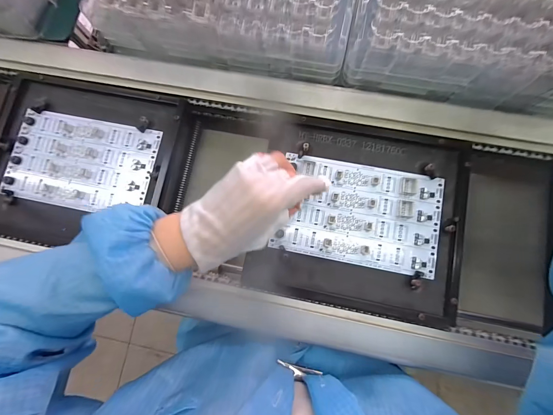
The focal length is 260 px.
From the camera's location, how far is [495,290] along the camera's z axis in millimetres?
419

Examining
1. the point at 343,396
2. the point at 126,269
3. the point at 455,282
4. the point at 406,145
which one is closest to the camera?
the point at 126,269

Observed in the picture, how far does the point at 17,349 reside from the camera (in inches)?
7.87

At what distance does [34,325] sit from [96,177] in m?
0.212

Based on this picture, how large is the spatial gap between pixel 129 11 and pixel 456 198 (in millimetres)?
482

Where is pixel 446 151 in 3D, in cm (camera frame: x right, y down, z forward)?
(22.3, -7.4, 33.8)

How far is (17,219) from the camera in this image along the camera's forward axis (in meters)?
0.371

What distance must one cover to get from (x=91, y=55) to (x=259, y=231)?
0.390 meters

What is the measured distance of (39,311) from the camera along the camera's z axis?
0.695 feet

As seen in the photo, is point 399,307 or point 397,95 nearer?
point 399,307

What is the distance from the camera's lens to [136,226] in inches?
8.96

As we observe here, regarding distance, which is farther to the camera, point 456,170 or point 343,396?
point 456,170

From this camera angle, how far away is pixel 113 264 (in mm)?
196

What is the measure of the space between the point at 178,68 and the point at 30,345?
360 millimetres

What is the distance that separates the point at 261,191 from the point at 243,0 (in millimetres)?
274

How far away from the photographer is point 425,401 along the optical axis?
0.257 metres

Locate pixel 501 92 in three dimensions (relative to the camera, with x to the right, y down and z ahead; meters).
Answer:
(0.283, -0.145, 0.325)

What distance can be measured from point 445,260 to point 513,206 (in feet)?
0.632

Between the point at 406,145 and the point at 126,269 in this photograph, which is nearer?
the point at 126,269

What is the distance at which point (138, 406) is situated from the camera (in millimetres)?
213

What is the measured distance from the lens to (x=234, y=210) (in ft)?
0.737

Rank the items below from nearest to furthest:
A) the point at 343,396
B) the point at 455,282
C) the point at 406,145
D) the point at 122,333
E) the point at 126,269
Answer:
1. the point at 126,269
2. the point at 343,396
3. the point at 455,282
4. the point at 406,145
5. the point at 122,333

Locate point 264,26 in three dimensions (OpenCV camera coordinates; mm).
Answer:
(-15, -228, 326)
